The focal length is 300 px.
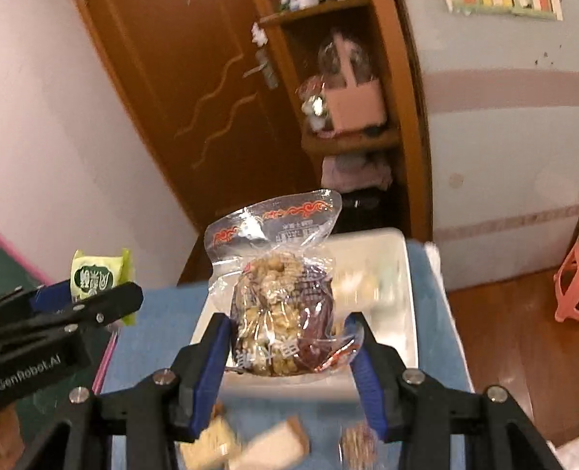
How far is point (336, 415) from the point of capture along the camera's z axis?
13.32 inches

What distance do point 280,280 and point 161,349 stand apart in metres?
0.515

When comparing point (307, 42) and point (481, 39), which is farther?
point (307, 42)

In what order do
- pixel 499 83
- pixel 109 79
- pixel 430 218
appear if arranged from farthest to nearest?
pixel 109 79, pixel 430 218, pixel 499 83

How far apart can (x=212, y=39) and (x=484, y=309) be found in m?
1.634

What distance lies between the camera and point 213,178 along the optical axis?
160.9 cm

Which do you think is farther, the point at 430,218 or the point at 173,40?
the point at 173,40

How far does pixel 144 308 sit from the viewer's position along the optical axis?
612mm

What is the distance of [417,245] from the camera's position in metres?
0.514

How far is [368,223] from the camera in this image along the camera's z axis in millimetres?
1172

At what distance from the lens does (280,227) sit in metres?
0.127

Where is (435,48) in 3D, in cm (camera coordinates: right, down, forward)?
(34.7, -44.4, 54.0)

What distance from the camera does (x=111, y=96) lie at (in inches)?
47.55

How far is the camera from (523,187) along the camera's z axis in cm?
74.0

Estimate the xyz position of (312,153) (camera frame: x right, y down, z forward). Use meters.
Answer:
(0.069, -0.249, 0.881)

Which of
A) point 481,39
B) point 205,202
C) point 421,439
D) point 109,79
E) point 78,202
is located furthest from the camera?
point 205,202

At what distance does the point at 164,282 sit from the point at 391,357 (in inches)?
62.65

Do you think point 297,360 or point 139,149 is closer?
point 297,360

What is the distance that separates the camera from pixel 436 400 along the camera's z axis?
61mm

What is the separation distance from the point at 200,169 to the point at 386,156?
99.4cm

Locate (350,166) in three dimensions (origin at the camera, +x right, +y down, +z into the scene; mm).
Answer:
(243, -272, 1140)

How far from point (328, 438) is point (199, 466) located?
0.587 feet

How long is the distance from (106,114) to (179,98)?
38.1 centimetres
